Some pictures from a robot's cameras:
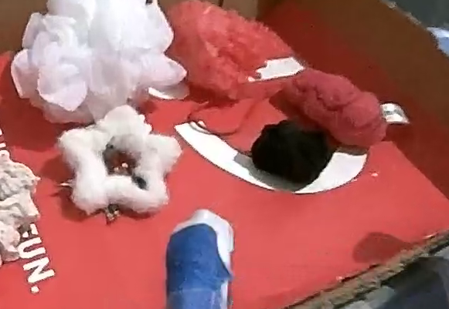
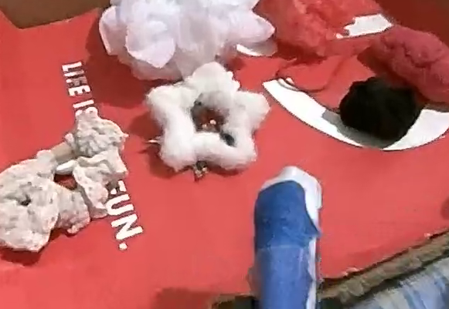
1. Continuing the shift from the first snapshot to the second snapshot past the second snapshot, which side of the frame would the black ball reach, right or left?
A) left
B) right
B
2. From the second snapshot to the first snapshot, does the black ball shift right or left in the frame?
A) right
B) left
B
